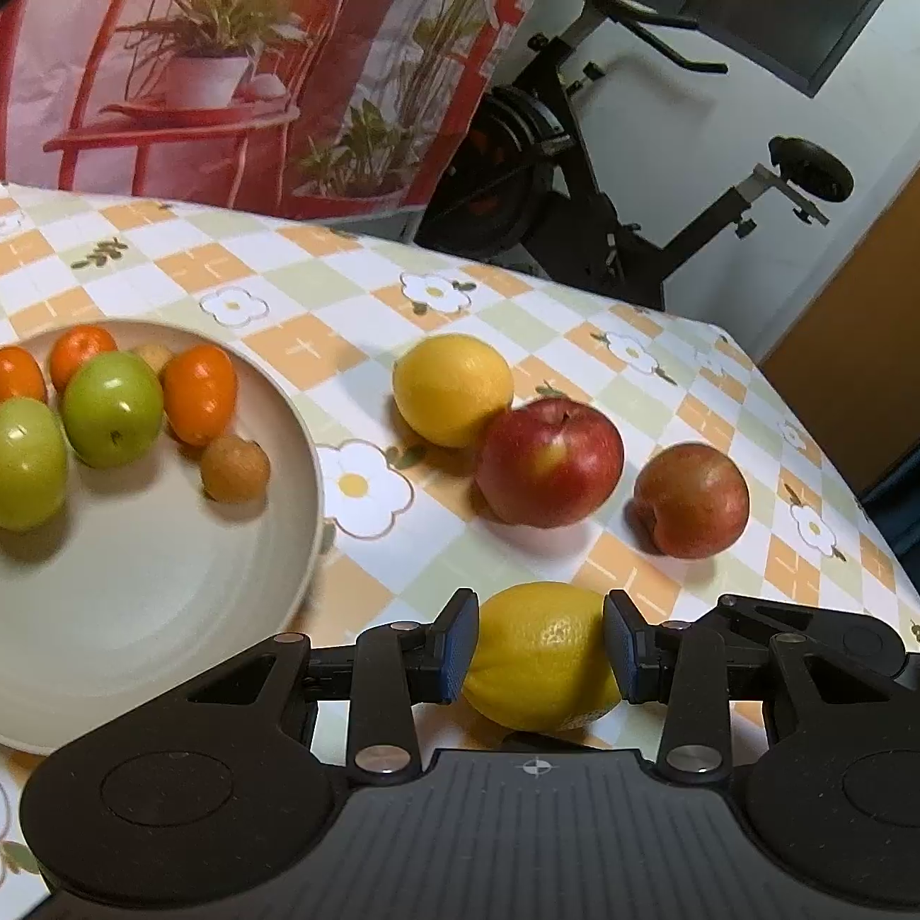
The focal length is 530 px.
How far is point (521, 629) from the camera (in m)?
0.15
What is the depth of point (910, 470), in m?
0.78
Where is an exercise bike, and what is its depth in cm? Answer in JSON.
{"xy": [495, 199], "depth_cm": 122.0}
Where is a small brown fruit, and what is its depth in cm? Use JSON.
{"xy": [236, 468], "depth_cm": 17.6}
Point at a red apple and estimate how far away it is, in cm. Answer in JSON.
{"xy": [550, 461], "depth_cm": 22.3}
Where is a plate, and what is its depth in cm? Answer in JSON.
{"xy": [106, 605], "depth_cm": 13.6}
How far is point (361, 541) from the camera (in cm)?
21.4
